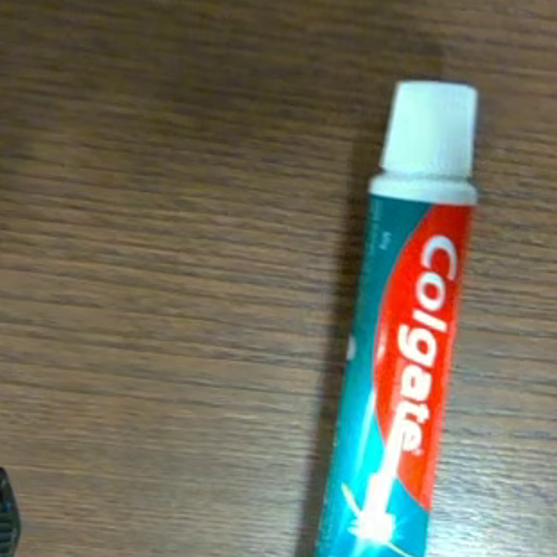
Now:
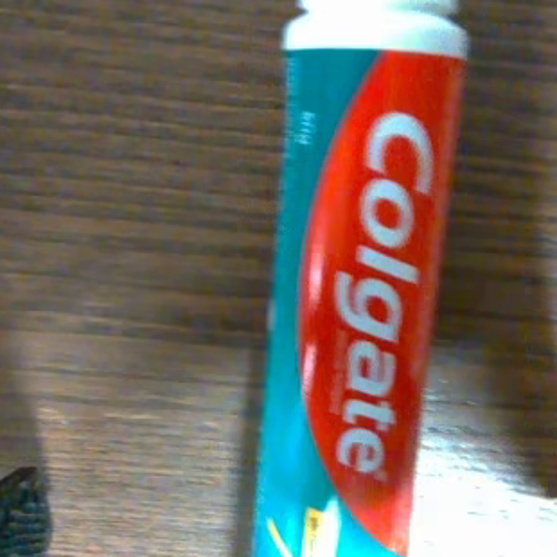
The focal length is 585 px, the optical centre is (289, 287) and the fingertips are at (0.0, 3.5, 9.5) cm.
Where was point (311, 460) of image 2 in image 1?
[375, 440]
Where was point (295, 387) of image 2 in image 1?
[367, 394]
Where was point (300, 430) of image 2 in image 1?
[369, 420]
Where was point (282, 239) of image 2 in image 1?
[364, 302]
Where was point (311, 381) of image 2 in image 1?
[379, 390]
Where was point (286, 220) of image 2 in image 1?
[367, 291]
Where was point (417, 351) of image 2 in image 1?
[444, 372]
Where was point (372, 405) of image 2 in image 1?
[416, 406]
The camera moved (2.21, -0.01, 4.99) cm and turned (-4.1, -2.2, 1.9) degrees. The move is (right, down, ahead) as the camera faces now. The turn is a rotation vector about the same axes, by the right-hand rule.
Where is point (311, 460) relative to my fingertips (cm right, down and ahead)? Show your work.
In image 1: (375, 440)
Lens distortion: small
Corrected for the turn = (375, 440) rotated by (4.1, 2.2, -1.9) degrees = (401, 394)
Parallax in x = 401 − 311 = 90 px
Pixels from centre = 401 − 289 = 112 px
Depth = (focal length × move right − pixels from centre × move ahead) ÷ parallax = (585 × 2.21 − 112 × 4.99) ÷ 90 = (1292.85 − 558.88) ÷ 90 = 733.97 ÷ 90 = 8.2 cm
Right of the camera = (x − centre x) × depth ÷ focal length = (311 − 289) × 8.2 ÷ 585 = 0.3 cm
Down from the camera = (y − centre y) × depth ÷ focal length = (460 − 287) × 8.2 ÷ 585 = 2.4 cm
From the fingertips = (right, down, depth) − fingertips = (0.3, 2.4, 8.2) − (0.0, 3.5, 9.5) = (0.3, -1.1, -1.3) cm
Is that point where the fingertips would close? maybe
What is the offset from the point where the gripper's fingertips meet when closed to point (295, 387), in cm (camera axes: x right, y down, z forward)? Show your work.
In image 1: (367, 394)
Lens distortion: small
Corrected for the turn = (367, 394) rotated by (4.1, 2.2, -1.9) degrees = (392, 349)
Parallax in x = 392 − 295 = 97 px
Pixels from centre = 392 − 289 = 103 px
Depth = (focal length × move right − pixels from centre × move ahead) ÷ parallax = (585 × 2.21 − 103 × 4.99) ÷ 97 = (1292.85 − 513.97) ÷ 97 = 778.88 ÷ 97 = 8.0 cm
Right of the camera = (x − centre x) × depth ÷ focal length = (295 − 289) × 8.0 ÷ 585 = 0.1 cm
Down from the camera = (y − centre y) × depth ÷ focal length = (387 − 287) × 8.0 ÷ 585 = 1.4 cm
From the fingertips = (right, down, depth) − fingertips = (0.1, 1.4, 8.0) − (0.0, 3.5, 9.5) = (0.1, -2.1, -1.5) cm
Is that point where the fingertips would close? no
